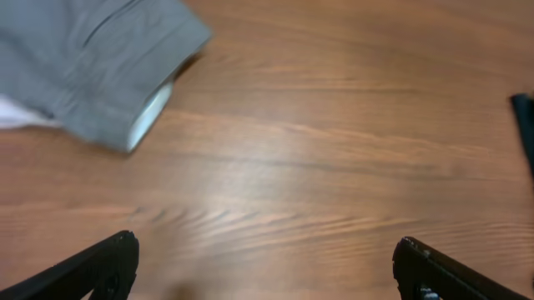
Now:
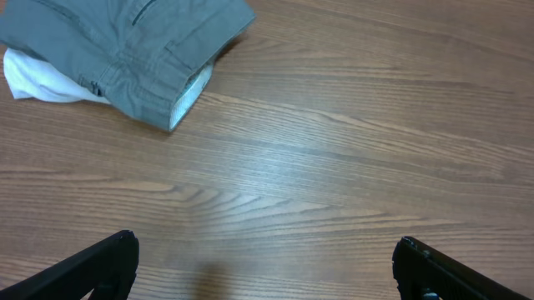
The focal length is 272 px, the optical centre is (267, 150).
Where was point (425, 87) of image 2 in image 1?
[378, 96]
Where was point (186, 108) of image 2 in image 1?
[146, 128]
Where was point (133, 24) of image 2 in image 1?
[84, 46]
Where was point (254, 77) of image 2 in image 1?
[215, 93]
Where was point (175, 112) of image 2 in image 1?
[134, 132]
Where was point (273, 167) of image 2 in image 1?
[238, 180]
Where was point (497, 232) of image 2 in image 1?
[451, 225]
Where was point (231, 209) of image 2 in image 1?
[198, 227]
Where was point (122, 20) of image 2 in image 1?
[71, 42]
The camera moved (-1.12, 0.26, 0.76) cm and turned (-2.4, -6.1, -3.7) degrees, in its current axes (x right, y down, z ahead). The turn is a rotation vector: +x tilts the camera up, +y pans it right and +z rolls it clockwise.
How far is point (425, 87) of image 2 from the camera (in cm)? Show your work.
In image 1: (378, 96)
Lens distortion: small
Corrected for the turn = (378, 96) rotated by (2.4, 6.1, 3.7) degrees = (419, 90)
Disparity in x = 419 - 425 = -6 px, too small to triangulate
Depth by eye ≈ 53.3 cm
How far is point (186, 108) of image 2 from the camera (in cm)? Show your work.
In image 1: (146, 128)
Lens distortion: small
Corrected for the turn = (146, 128) rotated by (2.4, 6.1, 3.7) degrees = (181, 111)
Disparity in x = 181 - 186 = -5 px, too small to triangulate
Depth by eye ≈ 41.6 cm
